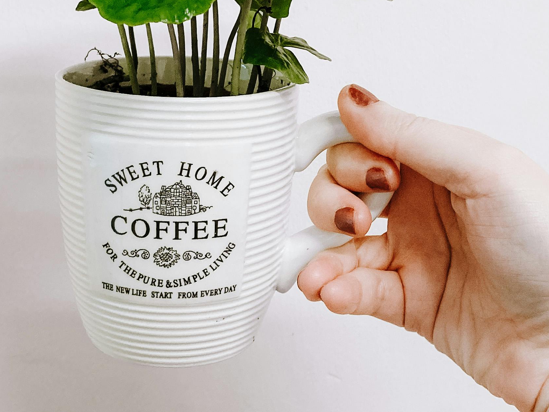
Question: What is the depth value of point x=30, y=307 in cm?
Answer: Around 58.5 cm.

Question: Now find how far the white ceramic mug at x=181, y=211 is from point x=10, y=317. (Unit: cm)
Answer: 22.4 cm

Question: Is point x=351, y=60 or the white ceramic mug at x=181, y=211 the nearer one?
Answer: The white ceramic mug at x=181, y=211 is nearer the lens.

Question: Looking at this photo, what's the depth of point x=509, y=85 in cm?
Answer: It's roughly 57.8 cm from the lens.

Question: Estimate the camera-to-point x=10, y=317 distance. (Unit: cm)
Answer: Point x=10, y=317 sits about 58.5 cm away.

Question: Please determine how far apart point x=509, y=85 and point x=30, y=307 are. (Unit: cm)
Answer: I get 26.5 cm.

